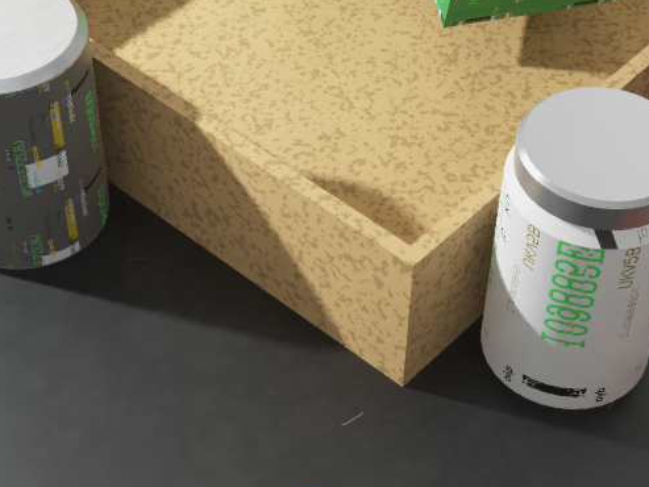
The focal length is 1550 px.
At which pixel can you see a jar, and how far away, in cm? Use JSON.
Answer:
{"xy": [585, 245], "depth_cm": 56.1}

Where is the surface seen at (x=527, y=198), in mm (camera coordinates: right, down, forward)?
(75, -17, 572)

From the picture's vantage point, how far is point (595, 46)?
0.792 metres

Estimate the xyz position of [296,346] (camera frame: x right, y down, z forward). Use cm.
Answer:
(-1.2, 4.4, 65.9)

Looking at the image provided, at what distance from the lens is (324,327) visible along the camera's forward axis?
662 mm

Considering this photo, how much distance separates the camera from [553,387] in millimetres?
623

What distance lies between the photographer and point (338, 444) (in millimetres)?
625

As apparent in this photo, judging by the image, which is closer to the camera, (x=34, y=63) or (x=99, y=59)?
(x=34, y=63)

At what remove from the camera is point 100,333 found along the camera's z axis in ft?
2.172

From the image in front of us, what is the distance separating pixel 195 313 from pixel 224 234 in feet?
0.121

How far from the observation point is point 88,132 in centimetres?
65.4

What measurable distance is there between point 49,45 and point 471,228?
7.24 inches

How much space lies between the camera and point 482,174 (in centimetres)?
72.8

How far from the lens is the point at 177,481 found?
0.612 meters

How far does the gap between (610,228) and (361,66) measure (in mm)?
252

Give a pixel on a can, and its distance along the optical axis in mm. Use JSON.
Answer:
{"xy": [9, 120], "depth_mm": 617}

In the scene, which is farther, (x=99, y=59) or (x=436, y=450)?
(x=99, y=59)

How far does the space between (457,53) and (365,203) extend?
0.387ft
